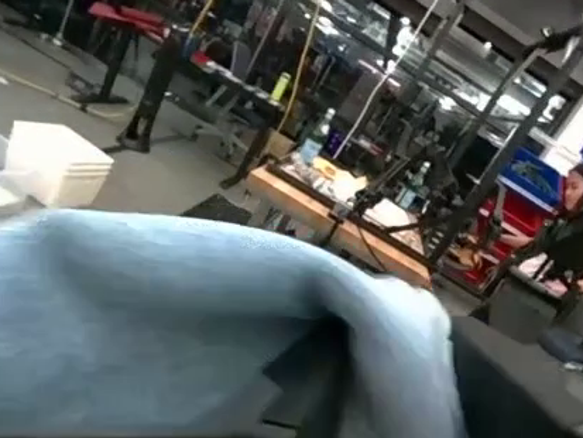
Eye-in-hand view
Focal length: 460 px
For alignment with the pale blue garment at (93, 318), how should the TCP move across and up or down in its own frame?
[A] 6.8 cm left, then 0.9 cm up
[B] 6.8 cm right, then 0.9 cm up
A
